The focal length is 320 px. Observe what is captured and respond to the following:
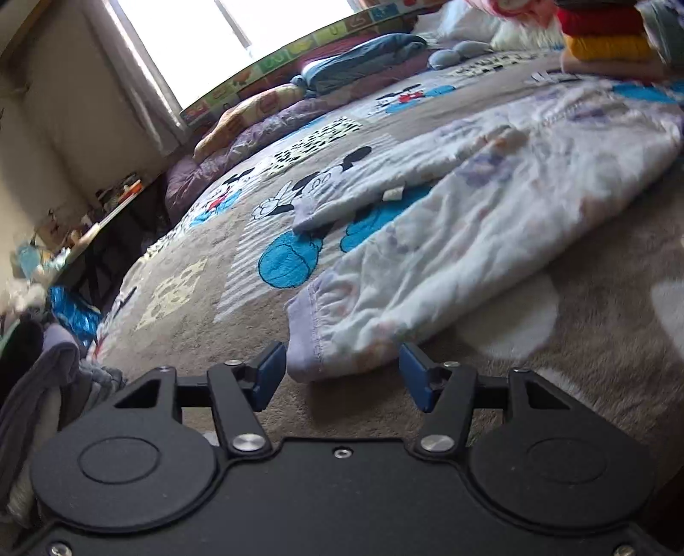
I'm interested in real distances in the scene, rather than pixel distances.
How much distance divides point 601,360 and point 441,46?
4.694 ft

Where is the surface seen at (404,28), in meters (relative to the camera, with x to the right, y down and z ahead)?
(0.342, -1.401, 1.382)

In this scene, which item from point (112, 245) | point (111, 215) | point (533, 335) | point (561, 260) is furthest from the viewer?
point (112, 245)

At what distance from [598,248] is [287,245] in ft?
1.064

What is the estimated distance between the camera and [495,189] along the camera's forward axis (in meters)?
0.233

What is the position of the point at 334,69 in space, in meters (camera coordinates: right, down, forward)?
(-0.042, -0.866, 1.140)

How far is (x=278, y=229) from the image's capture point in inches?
17.37

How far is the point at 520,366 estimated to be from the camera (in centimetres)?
14.6

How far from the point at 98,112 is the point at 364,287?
7.040 ft

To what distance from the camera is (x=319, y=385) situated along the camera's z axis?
20.0cm

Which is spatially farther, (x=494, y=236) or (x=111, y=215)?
(x=111, y=215)

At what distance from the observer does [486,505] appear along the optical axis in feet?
0.136

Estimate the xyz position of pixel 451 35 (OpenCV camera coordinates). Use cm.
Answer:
(46.7, -104.4, 103.5)

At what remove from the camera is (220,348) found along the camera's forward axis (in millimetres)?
284

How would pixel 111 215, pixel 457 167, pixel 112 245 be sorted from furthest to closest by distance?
pixel 112 245 > pixel 111 215 > pixel 457 167

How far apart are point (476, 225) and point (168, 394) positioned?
0.212 metres

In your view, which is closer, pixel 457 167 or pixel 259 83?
pixel 457 167

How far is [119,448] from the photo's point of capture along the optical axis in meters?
0.048

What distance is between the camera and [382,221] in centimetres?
31.2

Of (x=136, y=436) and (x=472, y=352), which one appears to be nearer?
(x=136, y=436)

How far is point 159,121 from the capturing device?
141.4 cm

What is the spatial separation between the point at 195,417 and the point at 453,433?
0.235 m

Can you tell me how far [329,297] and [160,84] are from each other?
76.02 inches
